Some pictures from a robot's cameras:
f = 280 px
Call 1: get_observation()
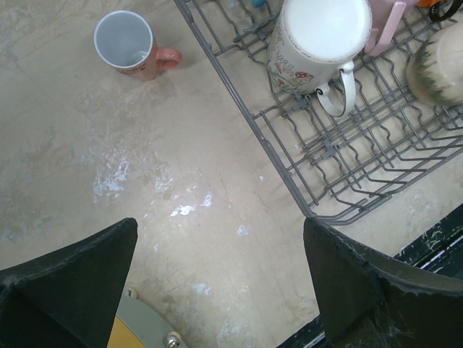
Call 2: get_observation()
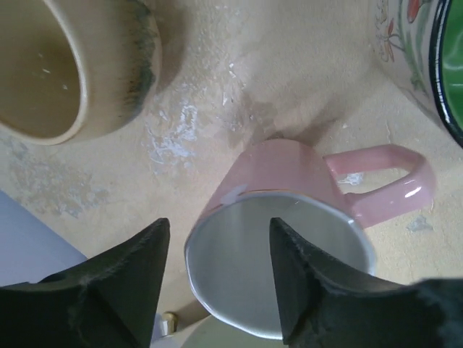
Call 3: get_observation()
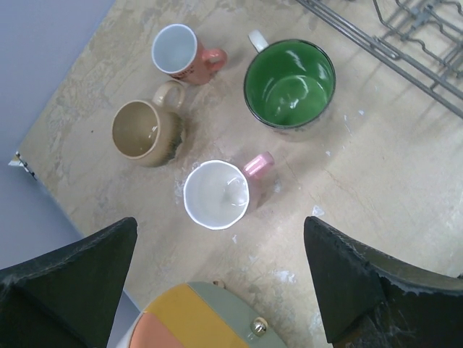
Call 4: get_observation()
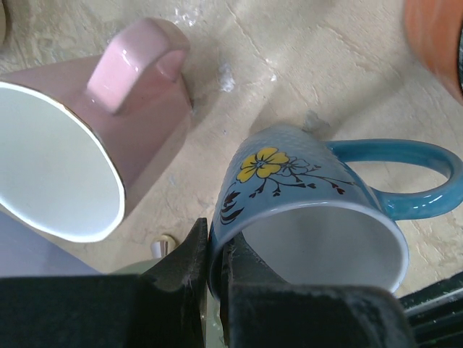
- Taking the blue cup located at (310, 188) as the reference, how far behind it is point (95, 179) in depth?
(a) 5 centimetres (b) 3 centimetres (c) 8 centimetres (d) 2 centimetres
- (a) 5 centimetres
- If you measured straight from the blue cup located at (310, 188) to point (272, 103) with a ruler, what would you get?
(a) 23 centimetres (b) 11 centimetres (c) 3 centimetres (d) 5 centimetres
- (b) 11 centimetres
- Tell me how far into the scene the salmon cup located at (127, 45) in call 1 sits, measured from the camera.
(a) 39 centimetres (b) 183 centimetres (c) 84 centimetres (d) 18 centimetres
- (a) 39 centimetres
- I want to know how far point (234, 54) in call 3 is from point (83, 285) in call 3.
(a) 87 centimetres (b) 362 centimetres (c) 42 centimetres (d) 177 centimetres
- (c) 42 centimetres
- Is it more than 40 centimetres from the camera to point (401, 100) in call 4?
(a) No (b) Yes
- (a) No
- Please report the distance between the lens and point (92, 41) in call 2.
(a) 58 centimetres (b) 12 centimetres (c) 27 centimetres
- (b) 12 centimetres
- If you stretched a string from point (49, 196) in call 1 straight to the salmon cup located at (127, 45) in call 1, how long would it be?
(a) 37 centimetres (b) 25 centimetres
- (b) 25 centimetres
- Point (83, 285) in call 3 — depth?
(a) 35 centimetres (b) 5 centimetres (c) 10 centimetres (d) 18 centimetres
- (c) 10 centimetres
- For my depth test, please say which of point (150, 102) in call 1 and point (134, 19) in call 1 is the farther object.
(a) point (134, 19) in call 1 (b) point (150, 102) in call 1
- (b) point (150, 102) in call 1
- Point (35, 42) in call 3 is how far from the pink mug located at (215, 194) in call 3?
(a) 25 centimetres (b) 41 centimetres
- (b) 41 centimetres
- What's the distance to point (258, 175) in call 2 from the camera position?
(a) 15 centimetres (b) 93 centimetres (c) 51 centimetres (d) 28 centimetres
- (a) 15 centimetres
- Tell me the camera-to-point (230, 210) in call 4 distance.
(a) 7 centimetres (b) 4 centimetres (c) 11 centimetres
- (c) 11 centimetres
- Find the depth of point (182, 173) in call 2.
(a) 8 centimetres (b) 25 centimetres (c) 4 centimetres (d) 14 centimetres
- (b) 25 centimetres
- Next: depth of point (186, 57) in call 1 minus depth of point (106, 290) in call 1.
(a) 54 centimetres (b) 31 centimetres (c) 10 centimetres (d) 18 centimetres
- (b) 31 centimetres
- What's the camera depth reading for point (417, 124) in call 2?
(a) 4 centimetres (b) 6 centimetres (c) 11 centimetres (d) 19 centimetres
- (d) 19 centimetres
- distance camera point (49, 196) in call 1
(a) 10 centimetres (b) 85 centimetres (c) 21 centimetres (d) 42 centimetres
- (d) 42 centimetres
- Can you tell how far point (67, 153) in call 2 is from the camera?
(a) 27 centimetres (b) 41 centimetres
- (a) 27 centimetres
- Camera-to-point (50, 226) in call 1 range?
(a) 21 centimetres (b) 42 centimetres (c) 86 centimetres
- (b) 42 centimetres
